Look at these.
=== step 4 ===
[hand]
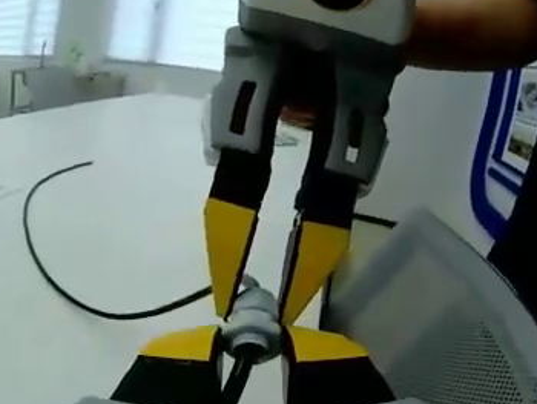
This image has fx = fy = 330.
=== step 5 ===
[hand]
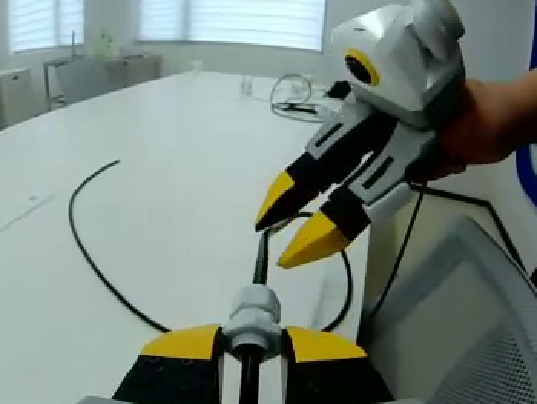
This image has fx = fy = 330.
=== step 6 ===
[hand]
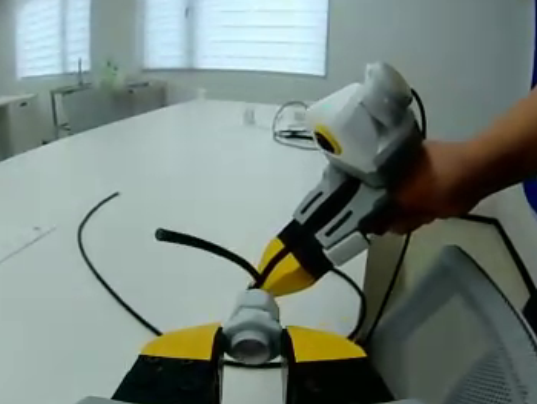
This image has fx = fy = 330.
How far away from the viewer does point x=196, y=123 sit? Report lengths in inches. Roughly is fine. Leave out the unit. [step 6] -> 57
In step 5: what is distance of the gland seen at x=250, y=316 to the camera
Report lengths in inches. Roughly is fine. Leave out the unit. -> 4
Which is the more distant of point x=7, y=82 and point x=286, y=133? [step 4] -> point x=7, y=82
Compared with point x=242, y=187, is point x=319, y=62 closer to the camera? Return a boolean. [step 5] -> false
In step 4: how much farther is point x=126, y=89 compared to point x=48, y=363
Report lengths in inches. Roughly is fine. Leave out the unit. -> 95
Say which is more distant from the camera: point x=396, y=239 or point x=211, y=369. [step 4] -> point x=396, y=239
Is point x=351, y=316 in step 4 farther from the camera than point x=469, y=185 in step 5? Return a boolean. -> false
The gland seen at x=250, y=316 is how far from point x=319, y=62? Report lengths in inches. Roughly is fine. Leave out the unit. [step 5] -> 95
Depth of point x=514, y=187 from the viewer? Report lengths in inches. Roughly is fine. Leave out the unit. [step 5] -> 72
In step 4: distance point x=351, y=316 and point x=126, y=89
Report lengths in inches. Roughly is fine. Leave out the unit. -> 114
